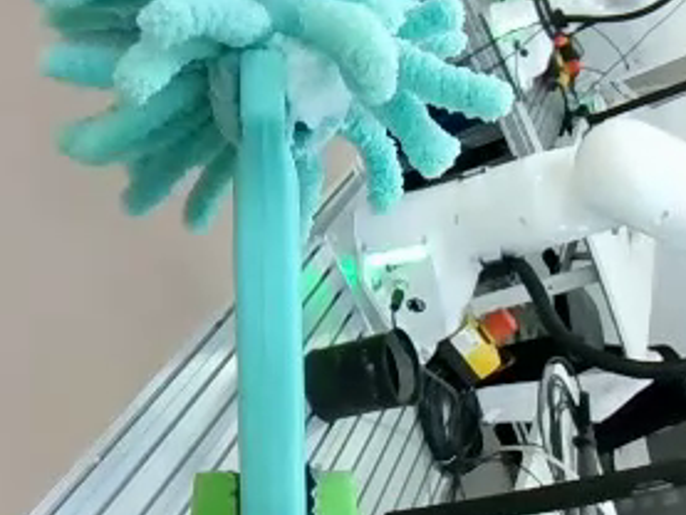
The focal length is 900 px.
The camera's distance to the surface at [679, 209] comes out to 906 millimetres.
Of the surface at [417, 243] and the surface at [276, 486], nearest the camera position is the surface at [276, 486].
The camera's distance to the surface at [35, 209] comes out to 470 millimetres.
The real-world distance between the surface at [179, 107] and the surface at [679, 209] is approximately 859 millimetres.
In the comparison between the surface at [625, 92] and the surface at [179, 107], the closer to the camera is the surface at [179, 107].
